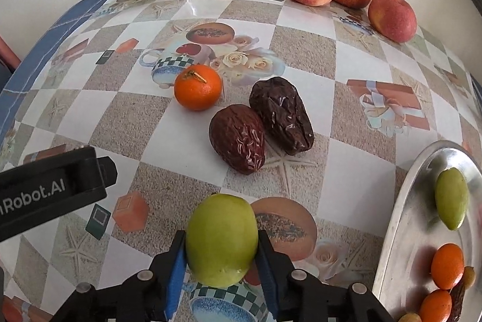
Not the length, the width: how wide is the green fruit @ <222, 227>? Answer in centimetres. My estimate is 3.6 centimetres.
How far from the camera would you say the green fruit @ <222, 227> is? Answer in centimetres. Estimated at 9.7 centimetres.
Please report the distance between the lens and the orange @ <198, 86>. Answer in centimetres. Close to 13.4 centimetres.
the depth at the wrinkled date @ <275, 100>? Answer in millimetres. The depth is 119 millimetres.
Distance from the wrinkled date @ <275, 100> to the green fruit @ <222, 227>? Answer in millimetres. 83 millimetres
